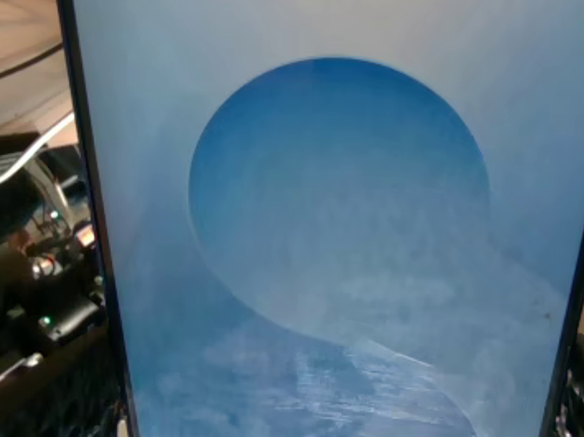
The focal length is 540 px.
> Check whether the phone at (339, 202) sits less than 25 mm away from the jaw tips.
No
